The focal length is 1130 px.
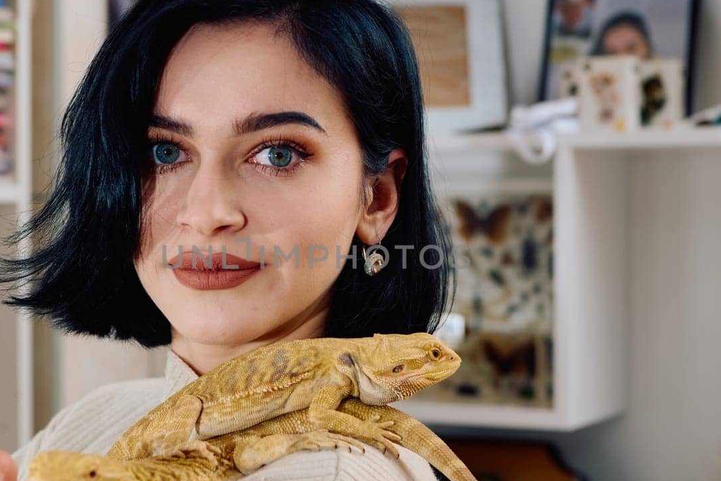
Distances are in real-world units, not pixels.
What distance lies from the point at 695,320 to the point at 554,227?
41cm

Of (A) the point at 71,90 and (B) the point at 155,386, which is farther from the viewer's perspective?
(A) the point at 71,90

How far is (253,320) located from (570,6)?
5.27 ft

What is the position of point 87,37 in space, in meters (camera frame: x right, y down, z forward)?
(-0.49, -0.36, 2.02)

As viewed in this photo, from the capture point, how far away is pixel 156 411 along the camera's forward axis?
2.24 ft

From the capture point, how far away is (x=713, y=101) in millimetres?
2157

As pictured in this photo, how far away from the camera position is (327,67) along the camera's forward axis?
754 mm

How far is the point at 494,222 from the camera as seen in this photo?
6.72 feet

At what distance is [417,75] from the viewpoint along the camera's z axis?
839 millimetres

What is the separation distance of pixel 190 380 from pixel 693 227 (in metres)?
1.58

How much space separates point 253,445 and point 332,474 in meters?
0.05

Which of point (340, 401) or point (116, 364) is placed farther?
point (116, 364)

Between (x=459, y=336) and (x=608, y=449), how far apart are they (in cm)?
45

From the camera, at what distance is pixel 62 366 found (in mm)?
2003

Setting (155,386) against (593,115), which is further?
(593,115)

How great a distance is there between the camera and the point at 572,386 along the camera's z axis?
77.2 inches

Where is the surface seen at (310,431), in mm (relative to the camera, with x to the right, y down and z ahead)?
(-30, 113, 666)

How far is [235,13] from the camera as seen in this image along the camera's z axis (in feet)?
2.48

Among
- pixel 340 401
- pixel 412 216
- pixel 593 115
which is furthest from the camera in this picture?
pixel 593 115

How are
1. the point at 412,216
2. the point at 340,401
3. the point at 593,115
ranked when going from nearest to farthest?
the point at 340,401, the point at 412,216, the point at 593,115

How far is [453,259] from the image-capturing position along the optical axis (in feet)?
3.54

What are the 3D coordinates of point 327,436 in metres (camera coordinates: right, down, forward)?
(-0.02, 0.11, 0.65)

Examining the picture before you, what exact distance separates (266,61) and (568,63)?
4.95ft
